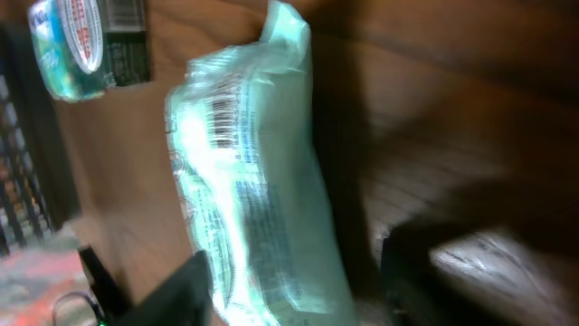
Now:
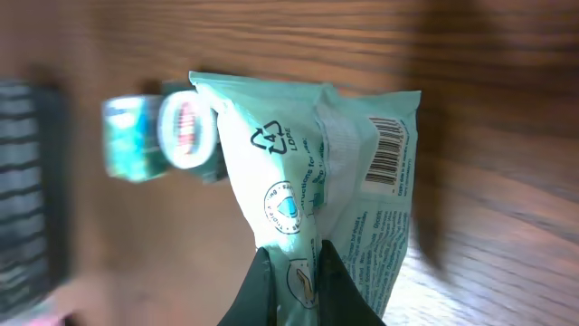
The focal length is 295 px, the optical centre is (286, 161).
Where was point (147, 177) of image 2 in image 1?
[79, 95]
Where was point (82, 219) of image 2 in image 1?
[72, 157]
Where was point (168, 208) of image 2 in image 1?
[116, 134]
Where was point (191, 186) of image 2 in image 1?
[125, 104]
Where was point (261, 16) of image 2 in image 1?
out of view
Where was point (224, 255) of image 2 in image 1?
[162, 181]
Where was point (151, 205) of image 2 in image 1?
[105, 132]
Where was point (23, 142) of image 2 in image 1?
out of view
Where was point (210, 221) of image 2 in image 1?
[145, 143]
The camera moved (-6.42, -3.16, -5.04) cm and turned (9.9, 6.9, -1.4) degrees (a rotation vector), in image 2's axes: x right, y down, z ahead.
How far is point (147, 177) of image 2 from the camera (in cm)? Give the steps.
Same point in image 1: (79, 95)
Lens distortion: small
Corrected for the turn = (79, 95) rotated by (-9.9, -6.9, 1.4) degrees = (29, 137)
Parallax in x = 29 - 147 = -118 px
Pixels from centre = 29 - 286 = -257 px
Depth = (focal length · move right - pixels from centre · move ahead) / parallax = (295 · (-6.42) - (-257) · (-5.04)) / (-118) = (-1893.9 - 1295.28) / (-118) = -3189.18 / (-118) = 27.0 cm
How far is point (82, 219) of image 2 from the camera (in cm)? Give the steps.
Same point in image 1: (72, 157)
Lens distortion: small
Corrected for the turn = (72, 157) rotated by (-9.9, -6.9, 1.4) degrees = (9, 204)
Parallax in x = 9 - 82 = -73 px
Pixels from centre = 9 - 286 = -277 px
Depth = (focal length · move right - pixels from centre · move ahead) / parallax = (295 · (-6.42) - (-277) · (-5.04)) / (-73) = (-1893.9 - 1396.08) / (-73) = -3289.98 / (-73) = 45.1 cm
